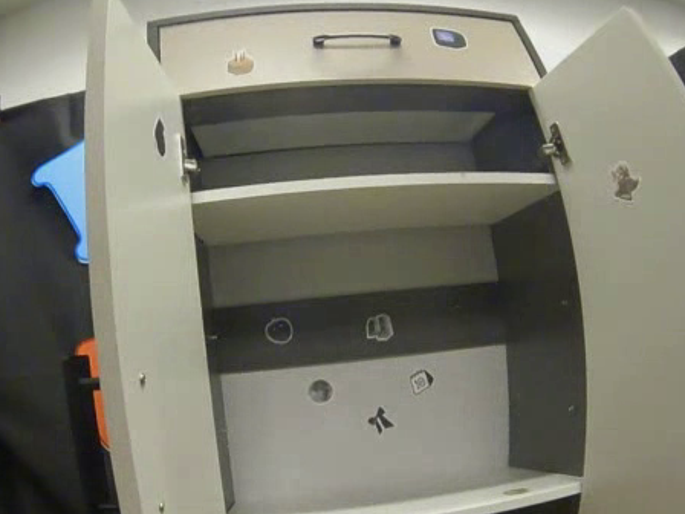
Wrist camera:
I need to know which is nearer the camera, the drawer at (352, 46) or point (246, 363). -> the drawer at (352, 46)
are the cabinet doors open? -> yes, both are open
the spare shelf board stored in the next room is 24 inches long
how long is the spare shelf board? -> 24 inches
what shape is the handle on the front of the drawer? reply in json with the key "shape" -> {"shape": "long thin bar"}
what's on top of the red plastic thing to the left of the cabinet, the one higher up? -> the higher one is blue, not red
How far into the scene is point (55, 126), counting from the camera? A rough figure will do. -> 97 cm
What's the 3D distance point (55, 126) to the drawer at (352, 46)? A rough figure will do. -> 77 cm
